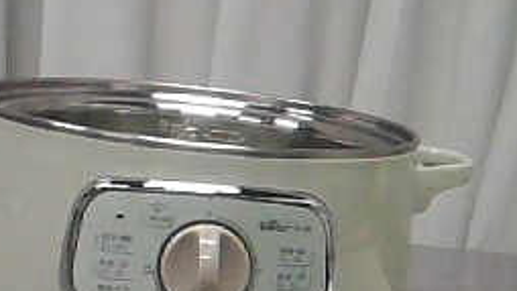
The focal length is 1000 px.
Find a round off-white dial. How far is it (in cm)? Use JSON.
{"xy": [204, 267], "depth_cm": 41.9}
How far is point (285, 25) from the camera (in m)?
0.85
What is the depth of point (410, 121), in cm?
88.1
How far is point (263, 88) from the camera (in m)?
0.86
